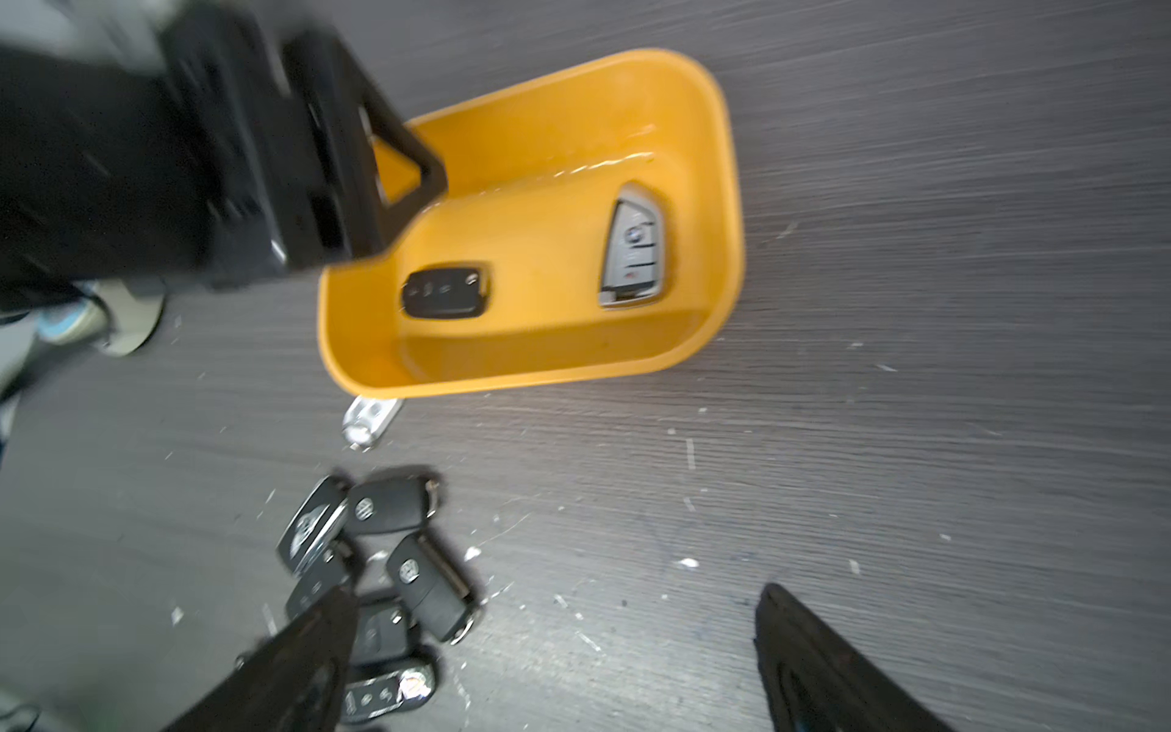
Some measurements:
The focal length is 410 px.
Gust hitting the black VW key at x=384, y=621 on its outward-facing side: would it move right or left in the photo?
Right.
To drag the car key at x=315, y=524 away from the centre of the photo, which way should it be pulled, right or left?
Left.
